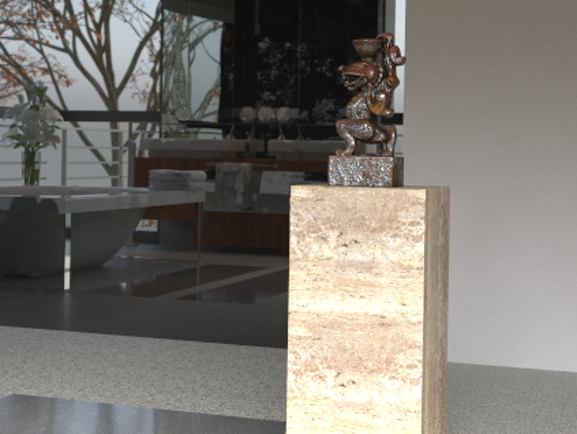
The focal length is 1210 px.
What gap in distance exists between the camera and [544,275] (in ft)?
14.7

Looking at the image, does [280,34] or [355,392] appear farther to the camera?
[280,34]

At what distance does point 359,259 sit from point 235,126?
81.6 inches

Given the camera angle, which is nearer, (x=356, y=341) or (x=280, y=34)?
(x=356, y=341)

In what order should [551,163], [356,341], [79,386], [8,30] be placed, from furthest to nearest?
[8,30] → [551,163] → [79,386] → [356,341]

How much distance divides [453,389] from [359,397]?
1.28 m

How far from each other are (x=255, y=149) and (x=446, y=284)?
188 centimetres

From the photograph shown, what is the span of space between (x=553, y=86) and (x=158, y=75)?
5.18ft

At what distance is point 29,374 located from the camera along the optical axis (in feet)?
13.6

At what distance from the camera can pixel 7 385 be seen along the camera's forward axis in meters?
3.94

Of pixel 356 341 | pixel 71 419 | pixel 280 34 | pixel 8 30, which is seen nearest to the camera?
pixel 356 341

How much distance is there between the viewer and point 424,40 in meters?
4.57

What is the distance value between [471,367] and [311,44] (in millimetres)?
1370

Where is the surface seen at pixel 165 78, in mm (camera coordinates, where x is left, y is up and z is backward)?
(503, 568, -4919)

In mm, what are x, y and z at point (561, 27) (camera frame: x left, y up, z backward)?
(-991, 688, -4408)

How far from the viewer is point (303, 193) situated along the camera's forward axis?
288cm

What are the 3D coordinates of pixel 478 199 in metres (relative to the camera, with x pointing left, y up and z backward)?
(-0.70, 0.07, -4.54)

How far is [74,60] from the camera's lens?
16.6 feet

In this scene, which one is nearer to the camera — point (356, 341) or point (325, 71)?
point (356, 341)

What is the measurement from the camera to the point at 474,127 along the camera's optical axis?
4526mm

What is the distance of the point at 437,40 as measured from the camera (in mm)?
4555

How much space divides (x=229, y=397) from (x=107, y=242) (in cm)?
140

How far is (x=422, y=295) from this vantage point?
2.80m
